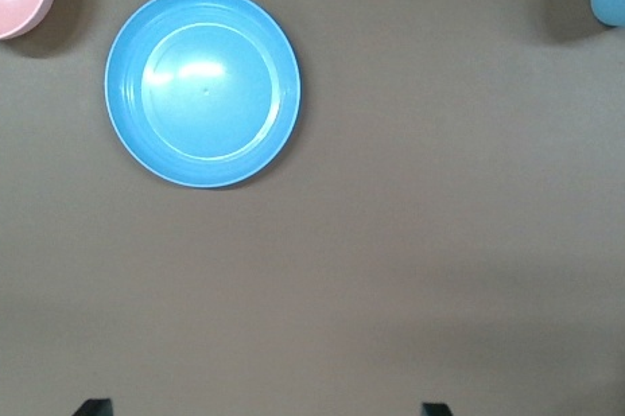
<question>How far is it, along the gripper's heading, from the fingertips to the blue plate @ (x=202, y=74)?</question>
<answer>about 40.3 centimetres</answer>
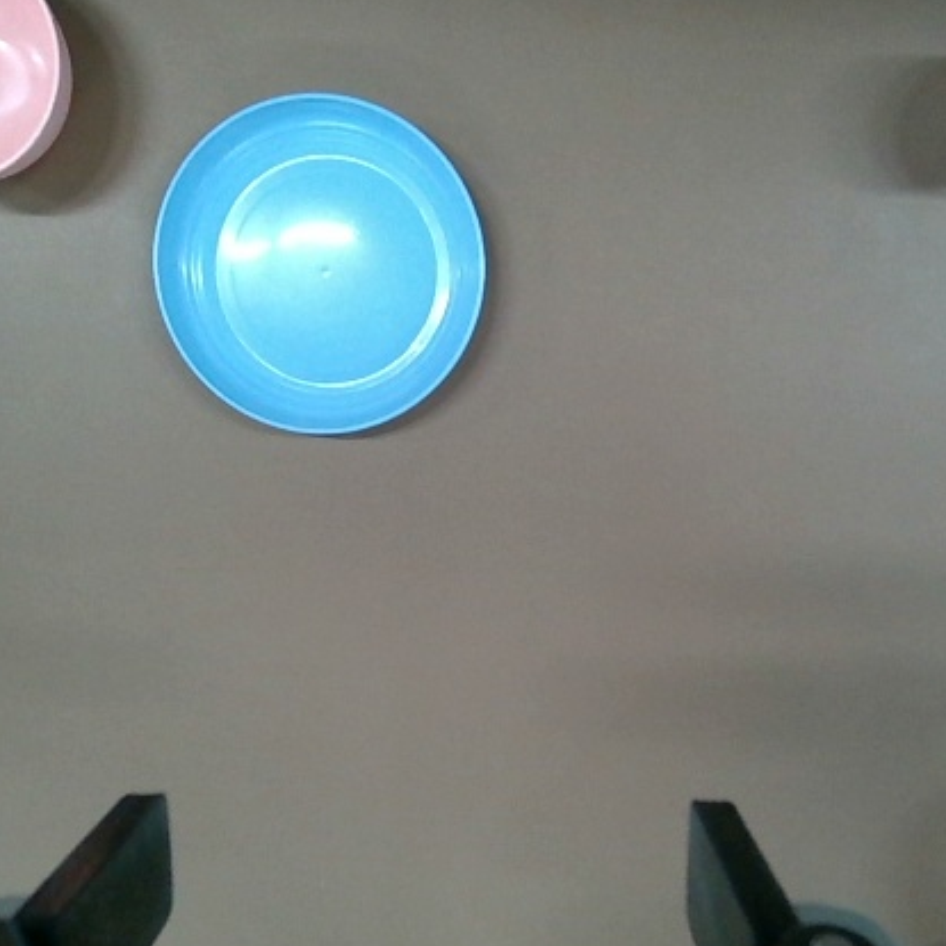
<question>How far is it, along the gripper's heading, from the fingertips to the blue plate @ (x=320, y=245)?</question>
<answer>about 40.2 centimetres</answer>
